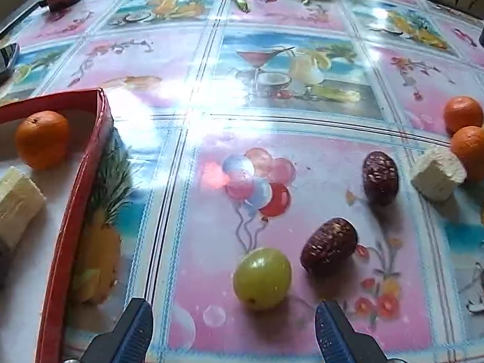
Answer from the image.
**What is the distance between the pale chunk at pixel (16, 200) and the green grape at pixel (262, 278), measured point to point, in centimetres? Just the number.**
12.7

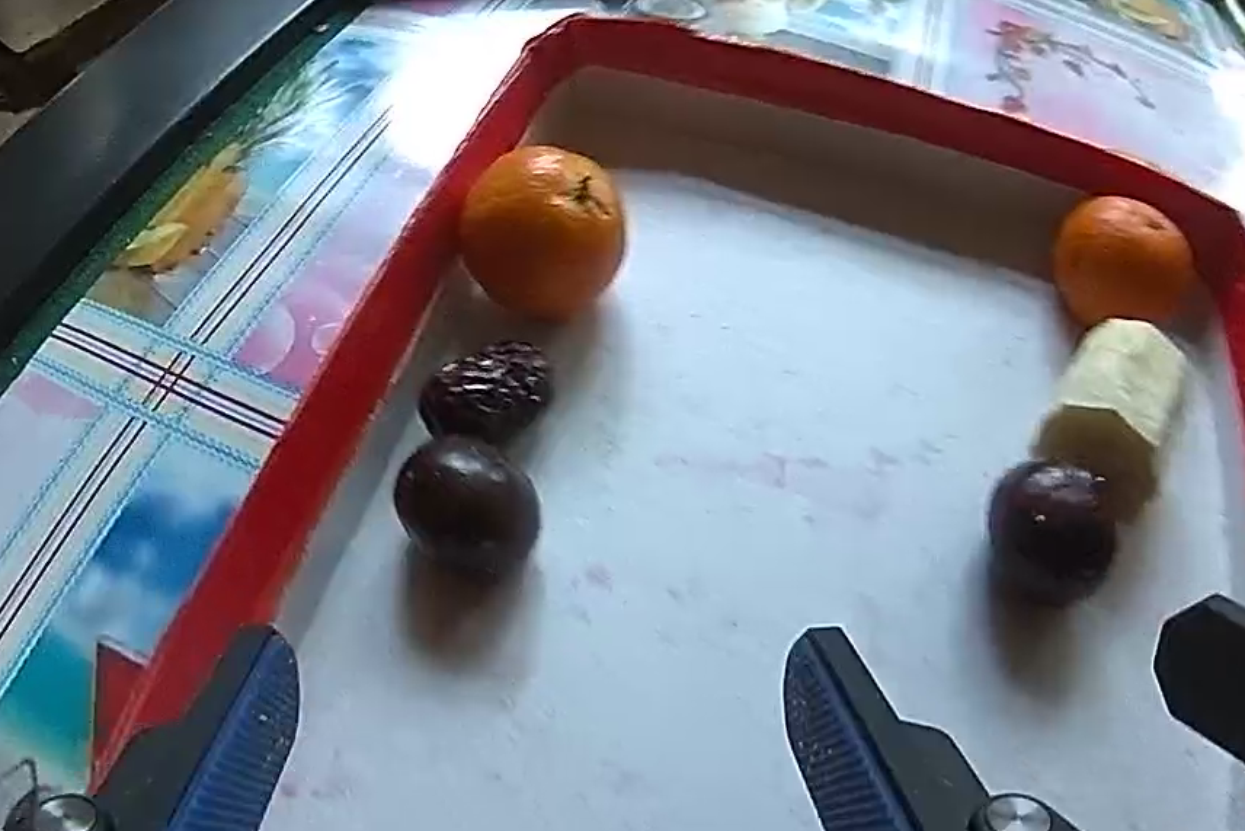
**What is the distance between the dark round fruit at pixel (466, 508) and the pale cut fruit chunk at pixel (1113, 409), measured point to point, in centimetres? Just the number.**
12.7

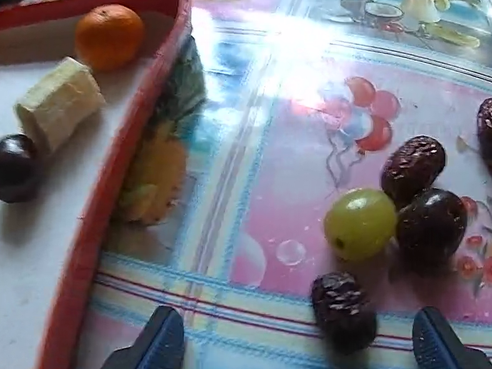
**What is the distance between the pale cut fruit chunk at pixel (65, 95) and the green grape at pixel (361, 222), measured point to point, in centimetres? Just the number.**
13.1

